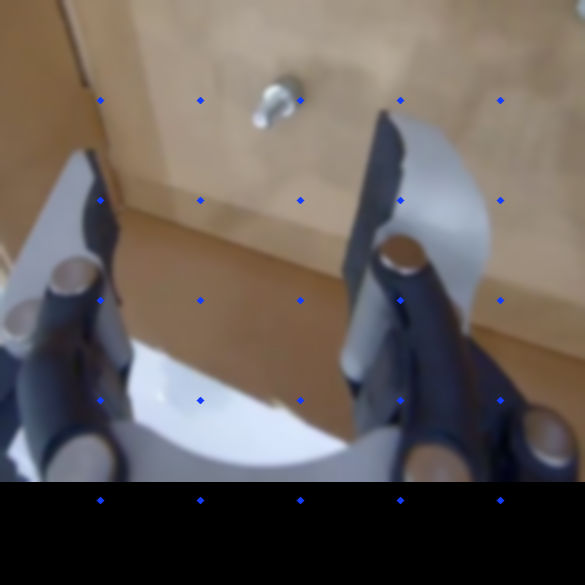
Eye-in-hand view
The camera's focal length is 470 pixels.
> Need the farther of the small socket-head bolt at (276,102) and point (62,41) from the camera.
Point (62,41)
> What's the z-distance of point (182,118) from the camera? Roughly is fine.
About 0.19 m
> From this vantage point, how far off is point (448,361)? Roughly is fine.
About 0.08 m
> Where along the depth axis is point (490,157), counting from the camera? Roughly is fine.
About 0.14 m
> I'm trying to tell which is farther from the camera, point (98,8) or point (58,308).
Point (98,8)
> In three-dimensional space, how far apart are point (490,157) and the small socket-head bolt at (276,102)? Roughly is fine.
About 0.07 m
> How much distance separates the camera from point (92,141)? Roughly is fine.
About 0.21 m
